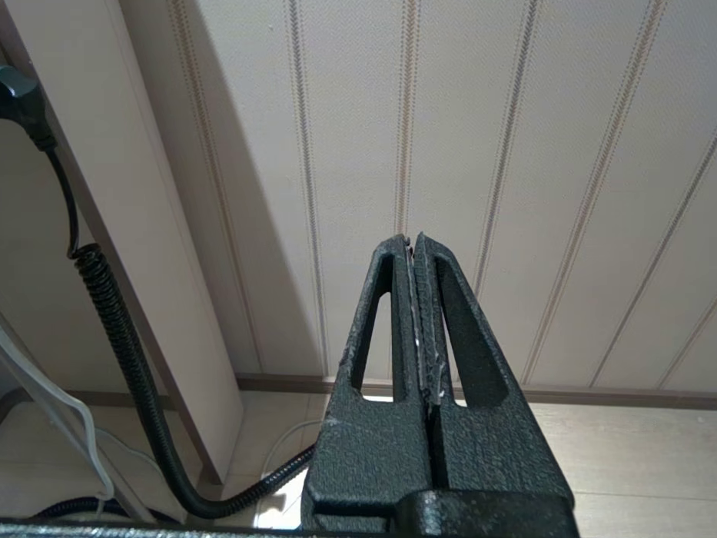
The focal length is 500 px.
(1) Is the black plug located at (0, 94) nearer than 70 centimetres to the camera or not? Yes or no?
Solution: yes
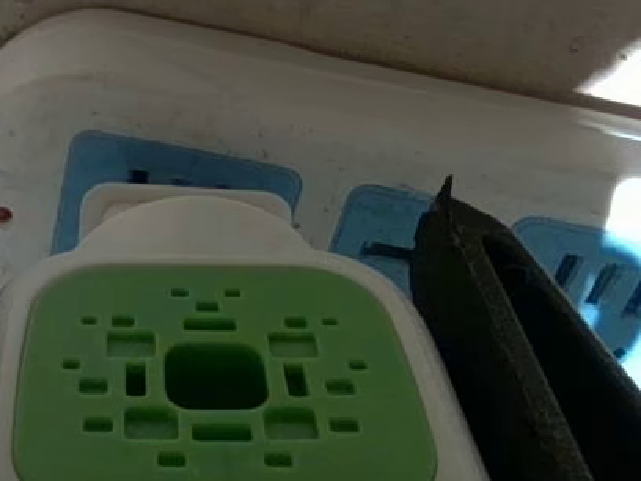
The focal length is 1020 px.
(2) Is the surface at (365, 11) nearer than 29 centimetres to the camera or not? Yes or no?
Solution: yes
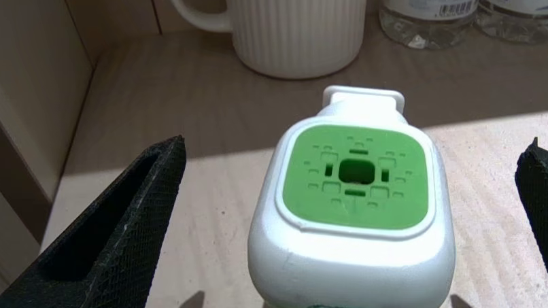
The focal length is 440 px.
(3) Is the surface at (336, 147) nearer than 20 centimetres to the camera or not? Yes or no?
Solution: yes
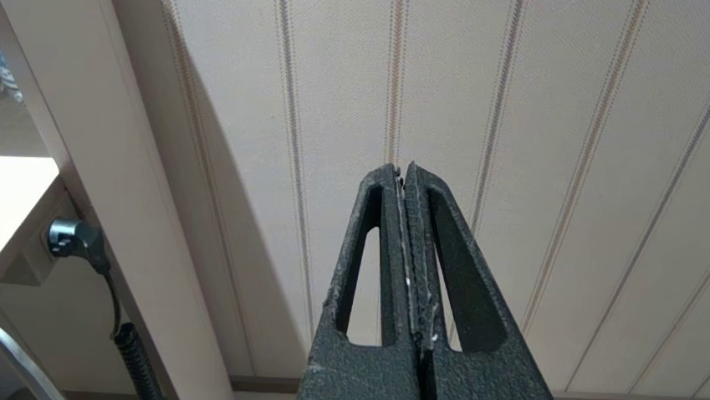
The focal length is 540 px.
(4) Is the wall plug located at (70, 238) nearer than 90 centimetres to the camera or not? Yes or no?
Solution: yes
